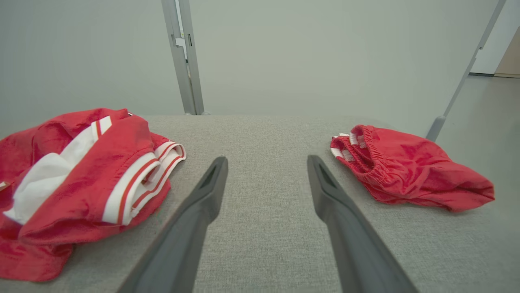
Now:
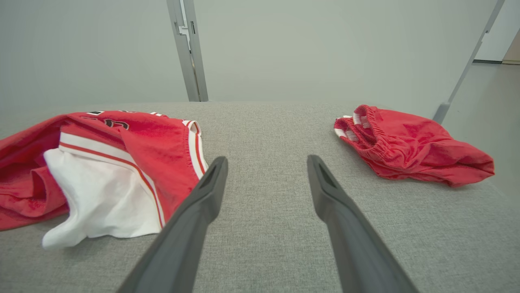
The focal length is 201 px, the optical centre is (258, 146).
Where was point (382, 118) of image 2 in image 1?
[379, 137]
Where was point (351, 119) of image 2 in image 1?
[347, 138]
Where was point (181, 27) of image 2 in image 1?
[178, 39]
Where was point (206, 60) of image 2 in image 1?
[202, 72]
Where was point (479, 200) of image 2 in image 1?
[479, 226]
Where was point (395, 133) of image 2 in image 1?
[393, 155]
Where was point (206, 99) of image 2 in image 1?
[202, 111]
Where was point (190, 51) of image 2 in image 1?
[186, 60]
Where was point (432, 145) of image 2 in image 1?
[431, 169]
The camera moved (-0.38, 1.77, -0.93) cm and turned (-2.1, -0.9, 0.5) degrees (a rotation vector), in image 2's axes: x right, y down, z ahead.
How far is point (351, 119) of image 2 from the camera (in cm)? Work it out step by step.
In image 1: (347, 138)
Lens distortion: small
Corrected for the turn = (347, 138) rotated by (2.1, 0.9, -0.5) degrees = (351, 130)
Disparity in y = 130 - 119 = 11 px
Pixels from centre = 130 - 146 = -16 px
Depth = (focal length * move down - pixels from centre * move ahead) / disparity = (201 * 1.77 - (-16) * (-0.93)) / 11 = (355.77 - 14.88) / 11 = 340.89 / 11 = 31.0 cm
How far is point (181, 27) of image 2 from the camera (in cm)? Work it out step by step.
In image 1: (178, 39)
Lens distortion: small
Corrected for the turn = (178, 39) rotated by (2.1, 0.9, -0.5) degrees = (179, 31)
Disparity in y = 31 - 27 = 4 px, too small to triangulate
Estimated depth ~ 62.9 cm
